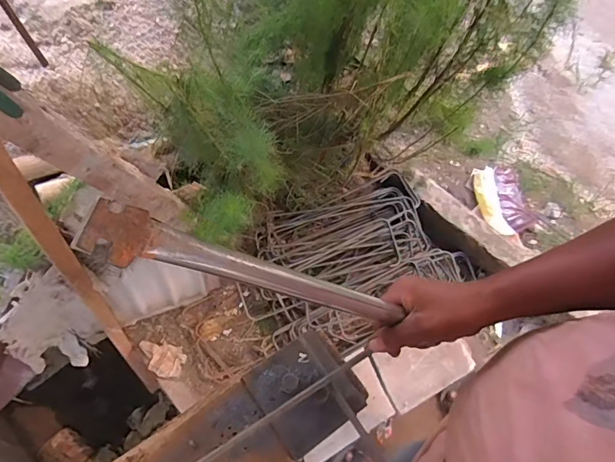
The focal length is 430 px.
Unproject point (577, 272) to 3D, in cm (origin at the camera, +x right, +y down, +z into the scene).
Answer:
(24.7, 3.8, 39.7)

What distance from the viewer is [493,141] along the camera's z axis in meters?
1.631

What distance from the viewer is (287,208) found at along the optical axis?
4.472 ft

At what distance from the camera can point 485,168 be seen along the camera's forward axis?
5.142ft

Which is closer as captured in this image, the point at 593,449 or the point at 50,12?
the point at 593,449

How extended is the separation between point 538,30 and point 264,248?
85.8 cm

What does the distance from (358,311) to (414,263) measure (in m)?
1.012

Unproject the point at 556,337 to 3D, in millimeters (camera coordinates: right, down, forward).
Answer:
(215, 92, 374)

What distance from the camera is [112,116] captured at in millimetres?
1056

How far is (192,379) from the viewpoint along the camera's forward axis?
1.247 meters

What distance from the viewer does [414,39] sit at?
2.844ft

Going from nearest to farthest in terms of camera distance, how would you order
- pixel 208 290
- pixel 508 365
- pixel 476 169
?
pixel 508 365
pixel 208 290
pixel 476 169

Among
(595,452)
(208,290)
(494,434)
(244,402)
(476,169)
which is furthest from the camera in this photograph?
(476,169)

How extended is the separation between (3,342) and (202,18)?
0.948 m

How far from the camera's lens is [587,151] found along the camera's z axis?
1.624 m

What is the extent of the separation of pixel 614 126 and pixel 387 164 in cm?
96.0

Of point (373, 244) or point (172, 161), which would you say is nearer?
point (172, 161)

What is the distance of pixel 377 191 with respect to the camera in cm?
143.8

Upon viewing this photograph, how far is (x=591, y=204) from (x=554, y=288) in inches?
53.11

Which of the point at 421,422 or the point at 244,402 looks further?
the point at 421,422

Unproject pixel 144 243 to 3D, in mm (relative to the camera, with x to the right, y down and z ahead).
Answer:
(-105, 8, 278)

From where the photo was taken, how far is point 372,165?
1439 mm

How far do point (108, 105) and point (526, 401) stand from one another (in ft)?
3.464
